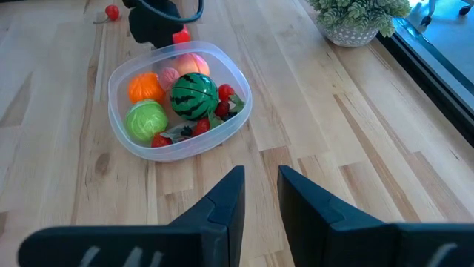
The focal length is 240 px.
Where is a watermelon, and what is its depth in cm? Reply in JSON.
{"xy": [193, 97], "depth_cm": 28.1}
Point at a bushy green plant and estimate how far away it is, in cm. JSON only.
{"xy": [361, 15], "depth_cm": 34.5}
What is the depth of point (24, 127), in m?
0.333
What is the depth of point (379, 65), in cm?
40.7
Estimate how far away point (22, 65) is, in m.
0.402
